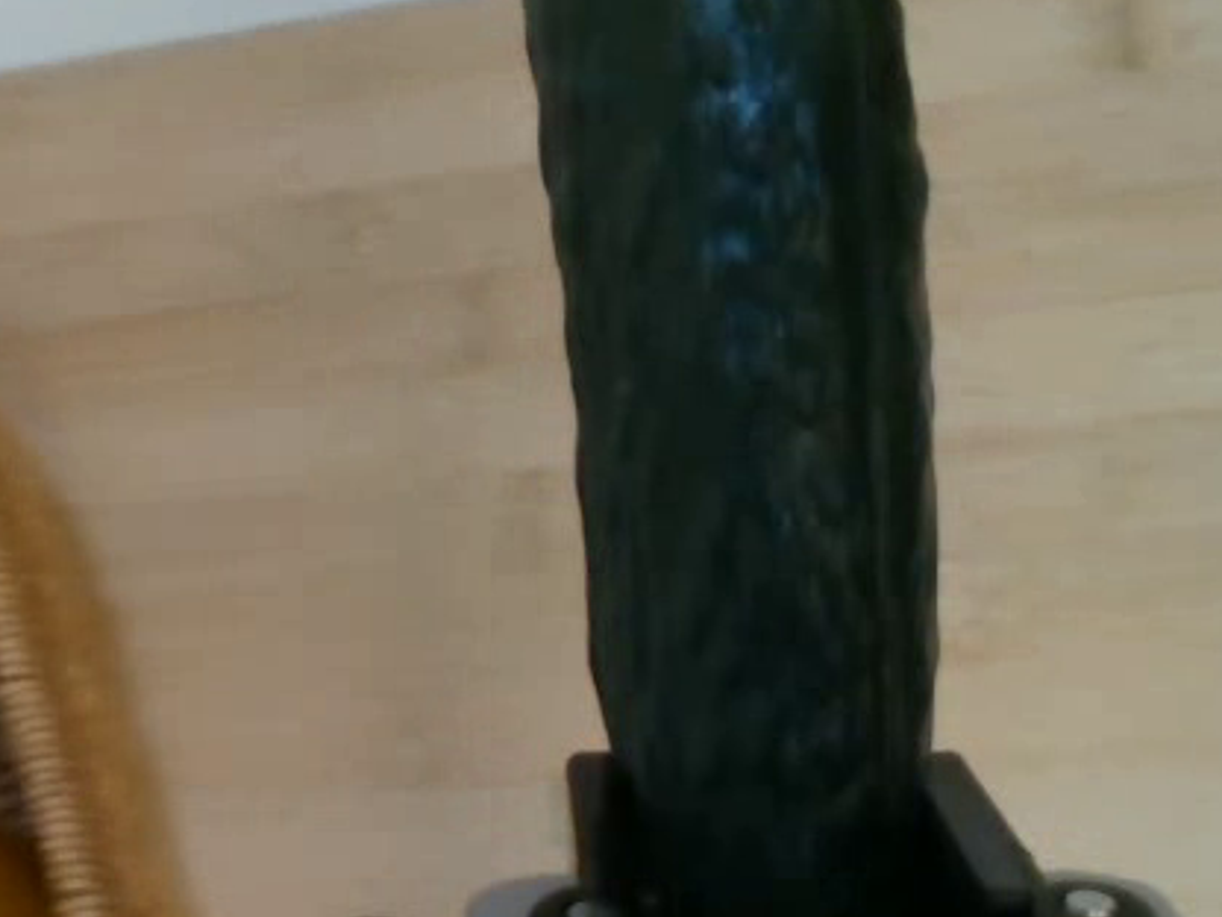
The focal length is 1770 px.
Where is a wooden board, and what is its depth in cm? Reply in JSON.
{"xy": [245, 271], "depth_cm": 44.9}
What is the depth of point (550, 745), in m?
0.400
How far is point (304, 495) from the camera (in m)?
0.432
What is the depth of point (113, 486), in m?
0.451
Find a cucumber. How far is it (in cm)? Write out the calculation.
Pixel: (732, 174)
Edge pixels: (583, 502), (930, 464)
Apparent size = sqrt((930 - 583)^2 + (502 - 464)^2) = 349 px
True size ≈ 3.1 cm
Depth = focal length * true size / apparent size = 1770 * 3.1 / 349 = 15.7 cm
